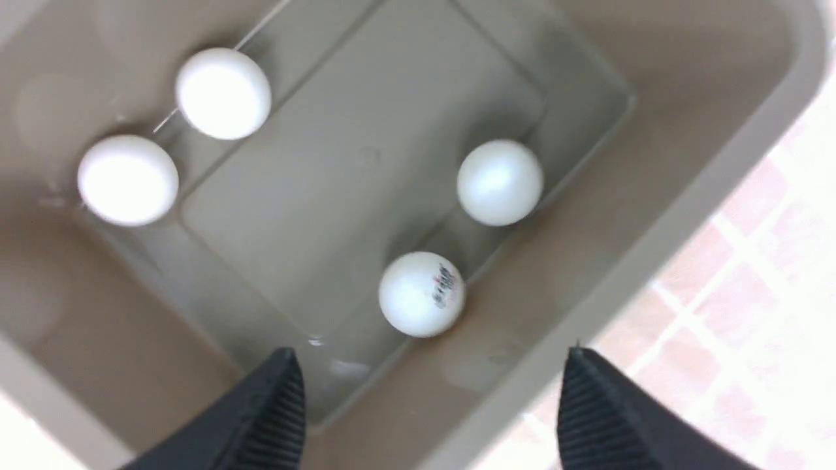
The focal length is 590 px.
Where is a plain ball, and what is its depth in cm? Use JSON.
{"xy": [499, 183], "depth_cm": 26.5}
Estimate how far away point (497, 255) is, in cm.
29.7
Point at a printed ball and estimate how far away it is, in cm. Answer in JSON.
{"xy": [422, 294], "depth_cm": 26.3}
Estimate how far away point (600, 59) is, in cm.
30.4
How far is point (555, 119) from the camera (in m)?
0.302
